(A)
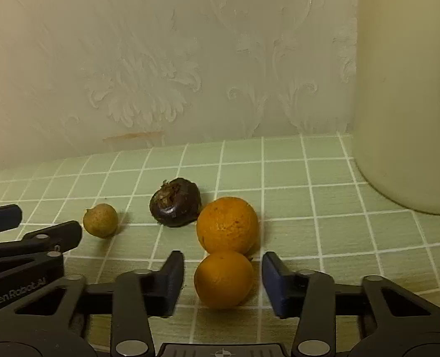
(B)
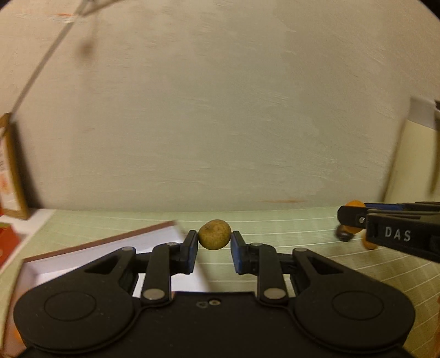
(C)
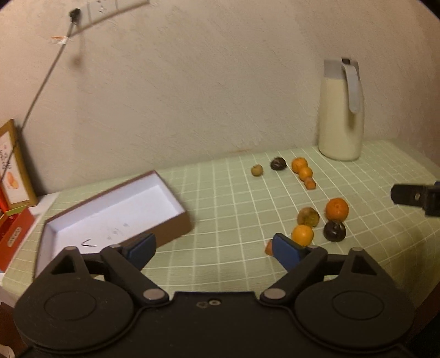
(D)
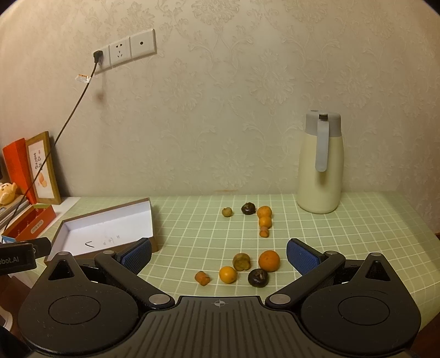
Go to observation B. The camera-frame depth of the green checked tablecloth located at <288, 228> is 35.0 centimeters.
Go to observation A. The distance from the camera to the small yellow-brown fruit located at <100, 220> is 21.7 centimeters.
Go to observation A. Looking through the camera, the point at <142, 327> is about 6.5 centimeters away.
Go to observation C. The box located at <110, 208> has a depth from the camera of 44.6 centimeters.
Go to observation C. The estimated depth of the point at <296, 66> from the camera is 45.8 centimeters.
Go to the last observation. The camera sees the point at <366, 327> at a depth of 3.6 centimeters.
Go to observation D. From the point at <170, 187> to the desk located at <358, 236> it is 60.4 centimeters.
